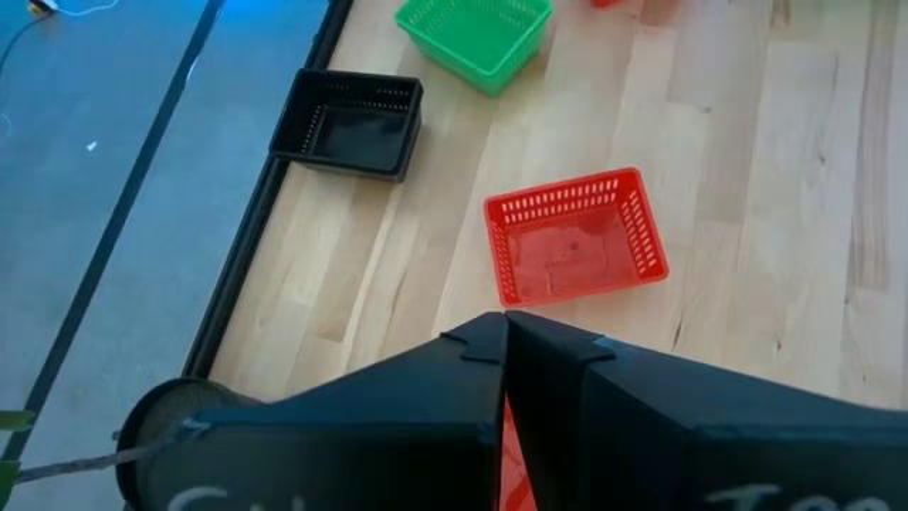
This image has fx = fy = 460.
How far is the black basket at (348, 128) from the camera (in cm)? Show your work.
Real size: about 16.2 cm
Edge pixels: (284, 111), (418, 131)
Apparent size = sqrt((418 - 284)^2 + (131 - 111)^2) = 135 px
Depth = focal length * real size / apparent size = 460 * 16.2 / 135 = 55.2 cm
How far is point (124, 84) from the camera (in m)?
1.837
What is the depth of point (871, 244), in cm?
45.4
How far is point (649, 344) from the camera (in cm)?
46.0
